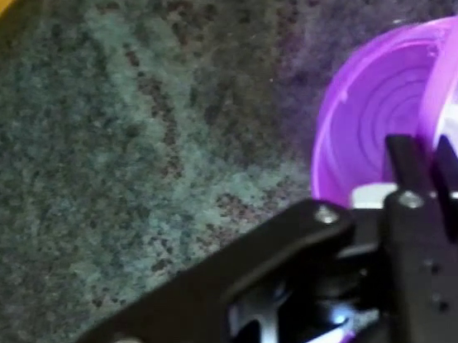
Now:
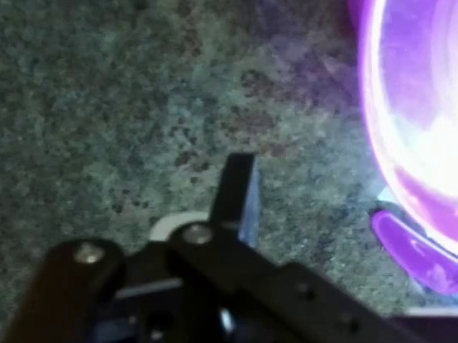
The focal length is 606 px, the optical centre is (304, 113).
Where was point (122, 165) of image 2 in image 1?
[105, 266]
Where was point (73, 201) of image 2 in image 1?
[59, 293]
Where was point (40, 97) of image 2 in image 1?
[38, 204]
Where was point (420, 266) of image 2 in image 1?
out of view
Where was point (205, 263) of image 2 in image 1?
on the gripper
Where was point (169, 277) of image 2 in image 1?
on the gripper
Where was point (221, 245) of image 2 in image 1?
on the gripper
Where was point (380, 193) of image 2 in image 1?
hidden
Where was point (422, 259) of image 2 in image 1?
out of view
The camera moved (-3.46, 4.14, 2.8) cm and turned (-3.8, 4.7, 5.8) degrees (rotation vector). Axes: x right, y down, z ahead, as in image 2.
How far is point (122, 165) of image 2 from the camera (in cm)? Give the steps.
Same point in image 1: (105, 266)
Lens distortion: small
With the camera's turn undone = (105, 266) rotated by (3.8, -4.7, -5.8) degrees = (67, 250)
Disparity in y = 250 - 165 = 85 px
Pixels from centre = 250 - 113 = 137 px
Depth = (focal length * move down - pixels from centre * move ahead) / disparity = (606 * 4.14 - 137 * 2.8) / 85 = (2508.84 - 383.6) / 85 = 2125.24 / 85 = 25.0 cm
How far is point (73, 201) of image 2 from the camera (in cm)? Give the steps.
Same point in image 1: (59, 293)
Lens distortion: small
With the camera's turn undone = (59, 293) rotated by (3.8, -4.7, -5.8) degrees = (23, 282)
Disparity in y = 282 - 201 = 81 px
Pixels from centre = 282 - 113 = 169 px
Depth = (focal length * move down - pixels from centre * move ahead) / disparity = (606 * 4.14 - 169 * 2.8) / 81 = (2508.84 - 473.2) / 81 = 2035.64 / 81 = 25.1 cm
